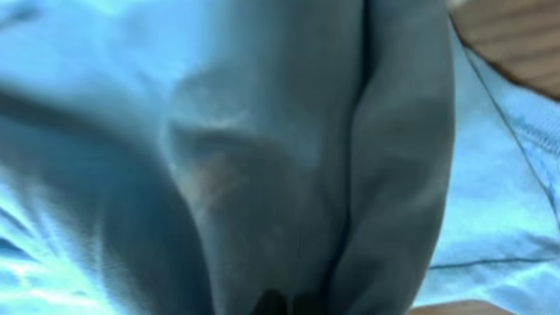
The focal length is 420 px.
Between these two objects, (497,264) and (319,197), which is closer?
(319,197)

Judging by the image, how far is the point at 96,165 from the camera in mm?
172

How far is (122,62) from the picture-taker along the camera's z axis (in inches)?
5.93

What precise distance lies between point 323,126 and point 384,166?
0.02 metres

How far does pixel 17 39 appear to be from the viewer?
150 mm

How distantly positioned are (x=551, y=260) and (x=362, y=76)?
0.411ft

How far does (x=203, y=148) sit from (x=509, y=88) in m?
0.11

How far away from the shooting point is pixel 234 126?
14.6 centimetres

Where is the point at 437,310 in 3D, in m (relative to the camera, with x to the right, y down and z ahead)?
(0.095, 0.092, 0.248)

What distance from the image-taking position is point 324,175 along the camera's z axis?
14.1 cm

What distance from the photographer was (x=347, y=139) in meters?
0.14

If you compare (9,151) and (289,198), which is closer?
(289,198)

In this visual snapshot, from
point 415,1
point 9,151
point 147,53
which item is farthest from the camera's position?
point 9,151

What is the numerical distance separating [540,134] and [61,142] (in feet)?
0.61

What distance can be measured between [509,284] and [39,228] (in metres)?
0.22

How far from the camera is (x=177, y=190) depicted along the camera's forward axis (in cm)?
16.5

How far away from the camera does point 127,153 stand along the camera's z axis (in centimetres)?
16.9

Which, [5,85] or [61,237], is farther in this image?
[61,237]

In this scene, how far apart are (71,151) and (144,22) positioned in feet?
0.22

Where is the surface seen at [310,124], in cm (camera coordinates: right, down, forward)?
(1.0, -1.1, 14.0)

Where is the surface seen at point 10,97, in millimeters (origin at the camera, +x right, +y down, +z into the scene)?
(-105, -24, 164)

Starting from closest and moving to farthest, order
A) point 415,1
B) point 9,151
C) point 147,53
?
1. point 415,1
2. point 147,53
3. point 9,151

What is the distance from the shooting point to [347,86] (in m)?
0.14
